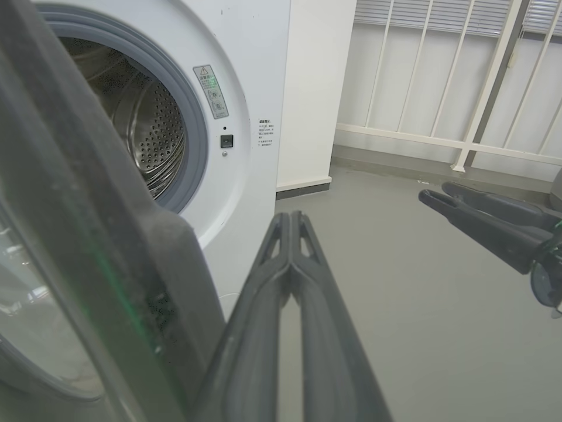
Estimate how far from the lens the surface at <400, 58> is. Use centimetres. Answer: 158.0 centimetres from the camera.
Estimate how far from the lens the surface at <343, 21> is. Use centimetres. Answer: 110.6 centimetres from the camera.
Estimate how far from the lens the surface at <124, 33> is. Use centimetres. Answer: 35.7 centimetres from the camera.
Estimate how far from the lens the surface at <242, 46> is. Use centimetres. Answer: 41.9 centimetres from the camera.
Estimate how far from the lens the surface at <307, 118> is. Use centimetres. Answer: 124.0 centimetres from the camera.
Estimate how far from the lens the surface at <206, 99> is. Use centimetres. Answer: 44.9 centimetres from the camera.
